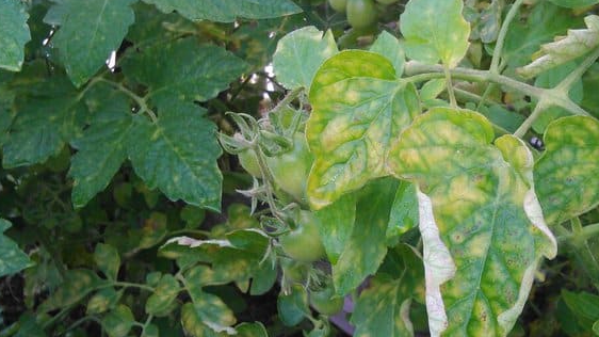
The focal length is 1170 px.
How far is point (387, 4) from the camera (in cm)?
75.4
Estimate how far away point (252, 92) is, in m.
0.903
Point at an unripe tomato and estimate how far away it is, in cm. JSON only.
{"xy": [292, 167], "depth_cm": 53.1}
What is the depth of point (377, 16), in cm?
76.1
